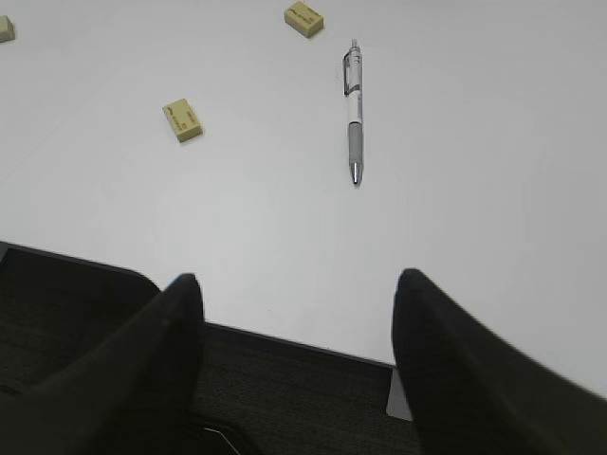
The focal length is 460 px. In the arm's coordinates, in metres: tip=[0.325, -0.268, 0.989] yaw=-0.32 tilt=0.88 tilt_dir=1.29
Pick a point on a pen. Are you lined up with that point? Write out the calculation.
Pen: pixel (353, 59)
Where the gripper would land if it went straight down: (316, 418)
Error right in the image ≈ 0.044 m
Error up in the image ≈ 0.270 m
Image right, in the arm's axes = (cos(yaw), sin(yaw)) = (cos(-0.32), sin(-0.32)) = (0.949, -0.315)
Image up, in the arm's axes = (-sin(yaw), cos(yaw)) = (0.315, 0.949)
Move = error right * image right + error up * image up = 0.044 * (0.949, -0.315) + 0.270 * (0.315, 0.949) = (0.127, 0.242) m
New position = tip + move = (0.325, -0.268) + (0.127, 0.242) = (0.452, -0.026) m
Length of the move = sqrt(0.127^2 + 0.242^2) = 0.273 m
Lined up (within 0.02 m)? 0.273 >= 0.02, so no
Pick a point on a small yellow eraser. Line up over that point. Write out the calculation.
Small yellow eraser: pixel (184, 122)
Where the gripper would land if it went straight down: (316, 418)
Error right in the image ≈ -0.099 m
Error up in the image ≈ 0.204 m
Image right, in the arm's axes = (cos(yaw), sin(yaw)) = (cos(-0.32), sin(-0.32)) = (0.949, -0.315)
Image up, in the arm's axes = (-sin(yaw), cos(yaw)) = (0.315, 0.949)
Move = error right * image right + error up * image up = -0.099 * (0.949, -0.315) + 0.204 * (0.315, 0.949) = (-0.030, 0.225) m
New position = tip + move = (0.325, -0.268) + (-0.030, 0.225) = (0.295, -0.043) m
Length of the move = sqrt((-0.030)^2 + 0.225^2) = 0.227 m
Lined up before the move (within 0.02 m)? 0.227 >= 0.02, so no
